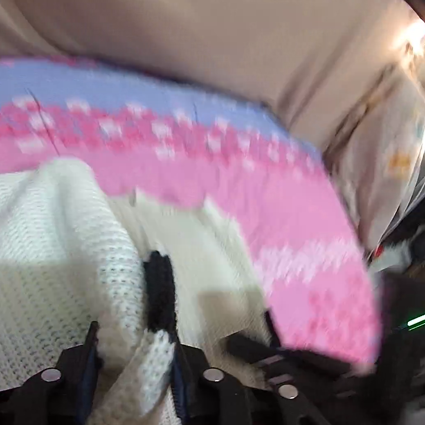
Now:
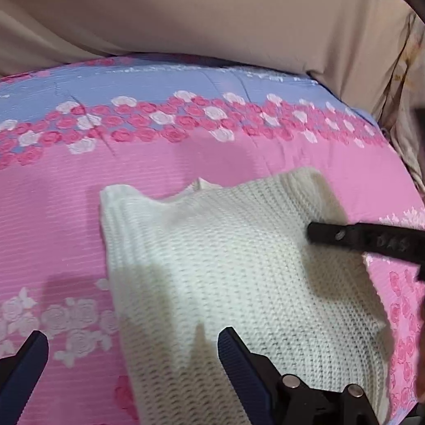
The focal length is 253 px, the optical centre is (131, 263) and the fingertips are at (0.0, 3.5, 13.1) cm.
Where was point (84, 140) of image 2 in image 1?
[34, 138]
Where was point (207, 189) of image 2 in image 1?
[141, 205]
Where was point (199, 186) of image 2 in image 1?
[135, 200]
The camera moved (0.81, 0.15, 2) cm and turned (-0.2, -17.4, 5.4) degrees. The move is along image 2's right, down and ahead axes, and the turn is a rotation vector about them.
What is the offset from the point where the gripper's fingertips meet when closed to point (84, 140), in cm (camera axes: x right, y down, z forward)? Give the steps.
In image 1: (34, 138)
Lens distortion: too large to triangulate
Estimated depth: about 30.1 cm
Right of the camera: about -6.2 cm
Down from the camera: about -16.2 cm
From the fingertips = (right, down, depth) - fingertips = (-6.2, -16.2, 30.1) - (0.0, 3.5, 13.1) = (-6.2, -19.7, 17.0) cm
Would the fingertips close on that exact spot? no
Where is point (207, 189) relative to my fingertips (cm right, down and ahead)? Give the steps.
In image 1: (141, 205)
Lens distortion: small
With the camera's turn undone = (141, 205) rotated by (0.2, 17.4, -5.4) degrees = (215, 196)
Shift in x = 215 - 207 = 8 px, too small to triangulate
Estimated depth: about 23.8 cm
Right of the camera: about 7.6 cm
Down from the camera: about -7.5 cm
From the fingertips = (right, down, depth) - fingertips = (7.6, -7.5, 23.8) - (0.0, 3.5, 13.1) = (7.6, -11.0, 10.7) cm
Would the fingertips close on that exact spot? no
